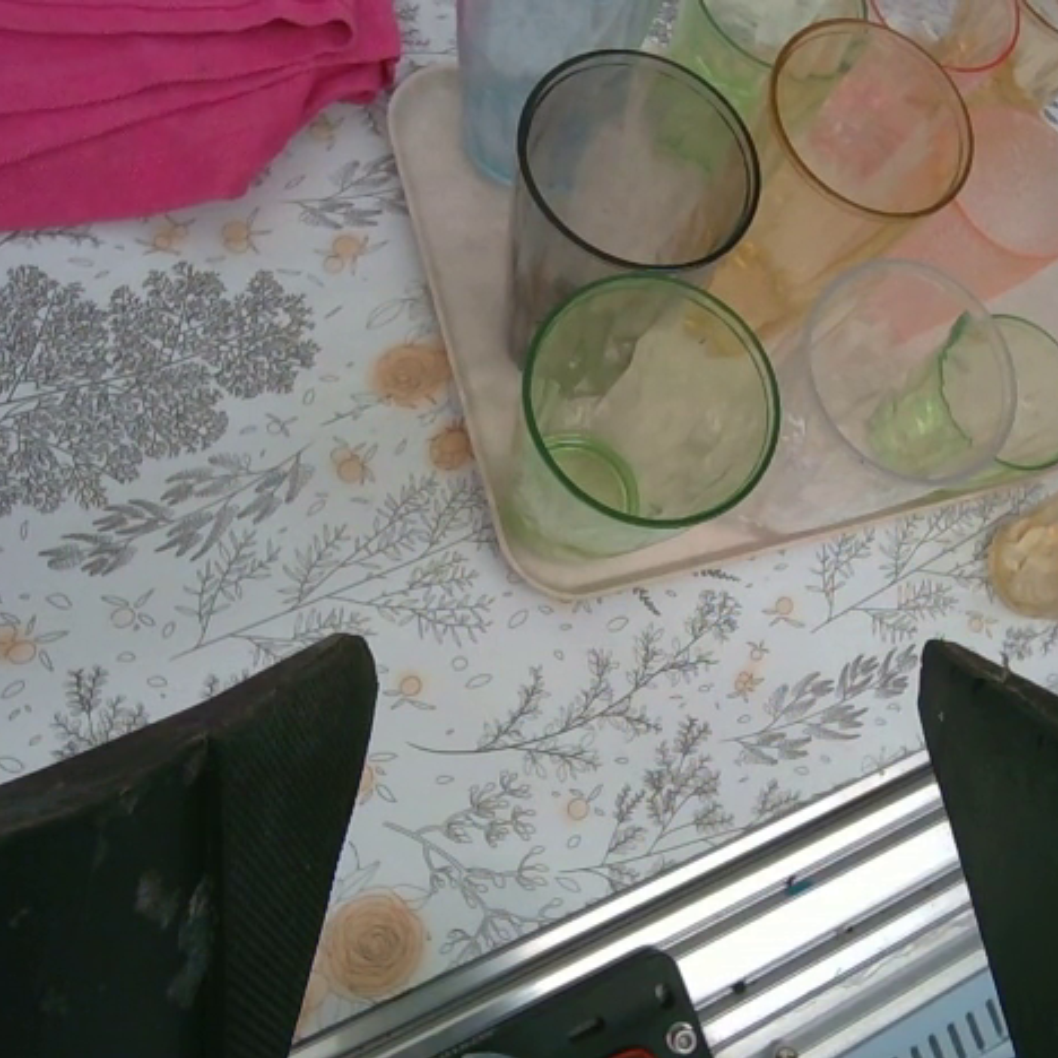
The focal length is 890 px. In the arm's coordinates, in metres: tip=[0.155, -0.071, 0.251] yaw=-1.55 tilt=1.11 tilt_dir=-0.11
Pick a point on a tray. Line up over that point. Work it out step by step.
Tray: at (460, 209)
Going straight down, the gripper lands at: (501, 710)
Gap right in the picture: about -0.029 m
Gap up in the picture: about 0.236 m
Picture right, in the arm's axes = (cos(yaw), sin(yaw)) = (cos(-1.55), sin(-1.55)) = (0.021, -1.000)
Picture up, in the arm's axes = (-sin(yaw), cos(yaw)) = (1.000, 0.021)
Move = gap right * picture right + gap up * picture up = -0.029 * (0.021, -1.000) + 0.236 * (1.000, 0.021) = (0.235, 0.034) m
Target = tip + move = (0.155, -0.071) + (0.235, 0.034) = (0.390, -0.037) m
Length of the move = sqrt(0.235^2 + 0.034^2) = 0.237 m
Lined up already (within 0.02 m)? 0.237 >= 0.02, so no
